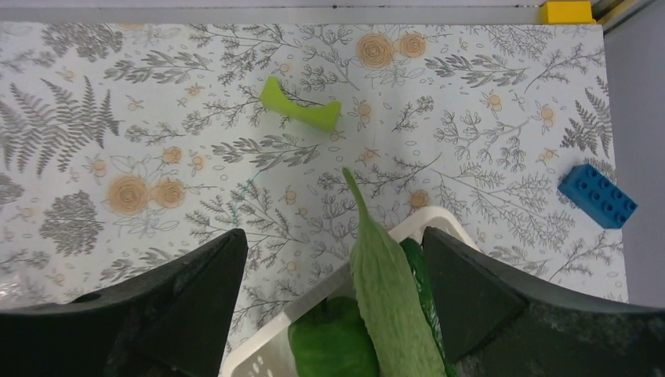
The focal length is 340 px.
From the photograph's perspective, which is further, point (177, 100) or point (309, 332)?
point (177, 100)

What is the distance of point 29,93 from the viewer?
34.1cm

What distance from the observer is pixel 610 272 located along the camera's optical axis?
343 millimetres

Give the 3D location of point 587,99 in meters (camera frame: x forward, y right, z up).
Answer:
(0.361, 0.271, 0.100)

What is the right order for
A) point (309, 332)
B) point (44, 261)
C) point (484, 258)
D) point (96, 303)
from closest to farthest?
point (96, 303)
point (484, 258)
point (309, 332)
point (44, 261)

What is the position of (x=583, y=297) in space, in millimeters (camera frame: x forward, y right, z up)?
(73, 54, -23)

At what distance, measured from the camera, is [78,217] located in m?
0.331

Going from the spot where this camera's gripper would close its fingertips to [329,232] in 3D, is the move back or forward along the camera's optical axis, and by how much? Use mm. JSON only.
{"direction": "forward", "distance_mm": 188}

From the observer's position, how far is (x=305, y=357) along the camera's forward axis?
26.0cm

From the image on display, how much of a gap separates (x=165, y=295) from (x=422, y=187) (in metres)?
0.296

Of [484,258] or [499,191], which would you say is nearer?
[484,258]

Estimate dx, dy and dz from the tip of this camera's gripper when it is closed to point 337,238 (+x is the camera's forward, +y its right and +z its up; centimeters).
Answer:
(18.8, 0.3, -2.7)

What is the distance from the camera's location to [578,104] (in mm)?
360

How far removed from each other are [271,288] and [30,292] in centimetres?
23.1

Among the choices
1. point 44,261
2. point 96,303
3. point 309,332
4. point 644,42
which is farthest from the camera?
point 644,42

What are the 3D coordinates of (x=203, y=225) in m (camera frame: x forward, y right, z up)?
(0.334, -0.131, -0.032)

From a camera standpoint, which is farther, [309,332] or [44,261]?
[44,261]

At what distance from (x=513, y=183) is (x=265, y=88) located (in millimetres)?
268

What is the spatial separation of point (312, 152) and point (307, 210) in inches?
2.29

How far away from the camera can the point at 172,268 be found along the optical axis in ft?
0.318

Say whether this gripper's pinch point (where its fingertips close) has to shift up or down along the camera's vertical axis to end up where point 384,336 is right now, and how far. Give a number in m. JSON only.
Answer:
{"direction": "down", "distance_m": 0.083}

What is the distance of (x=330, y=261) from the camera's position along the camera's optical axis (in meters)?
0.335

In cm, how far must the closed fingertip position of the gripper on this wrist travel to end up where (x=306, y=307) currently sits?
12.0

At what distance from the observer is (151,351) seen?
0.243 feet

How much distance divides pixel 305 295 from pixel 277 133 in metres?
0.170

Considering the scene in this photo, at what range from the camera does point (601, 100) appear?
1.184 feet

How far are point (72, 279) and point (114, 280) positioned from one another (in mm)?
40
